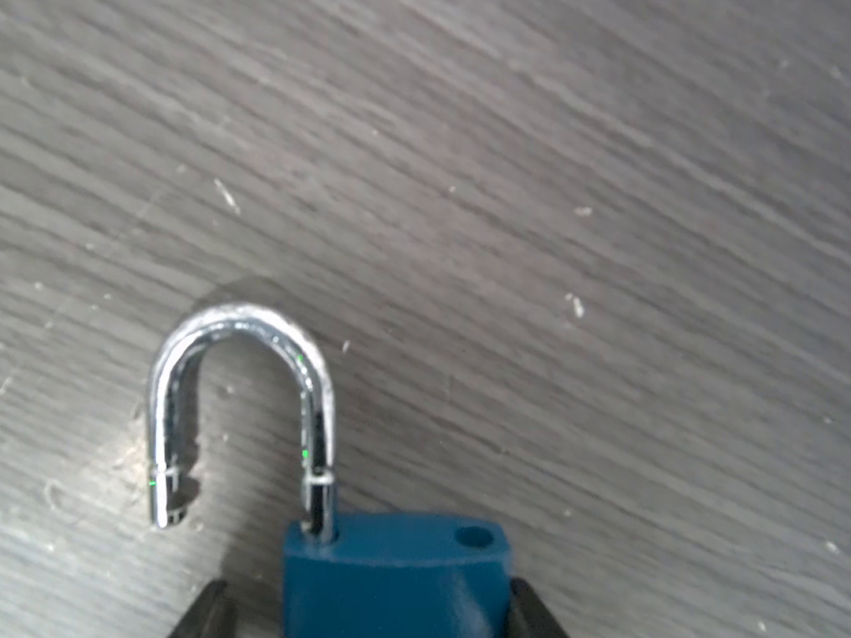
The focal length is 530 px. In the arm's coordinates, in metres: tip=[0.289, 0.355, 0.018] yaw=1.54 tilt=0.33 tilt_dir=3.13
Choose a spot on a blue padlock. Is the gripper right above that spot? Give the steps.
Blue padlock: at (394, 636)
Spot straight below the gripper: (361, 606)
Offset right in the picture ≈ 0.005 m
Offset up in the picture ≈ 0.005 m, ignoring height (the point only appears below the landing spot because of the viewpoint)
Picture right, in the arm's axes = (cos(yaw), sin(yaw)) = (cos(1.54), sin(1.54)) = (0.031, 1.000)
Picture up, in the arm's axes = (-sin(yaw), cos(yaw)) = (-1.000, 0.031)
Move = offset right × picture right + offset up × picture up = 0.005 × (0.031, 1.000) + 0.005 × (-1.000, 0.031) = (-0.005, 0.005) m
Goal = tip + move = (0.289, 0.355) + (-0.005, 0.005) = (0.284, 0.360) m
Distance to move = √((-0.005)² + 0.005²) = 0.007 m
Lined up (within 0.02 m)? 0.007 < 0.02, so yes
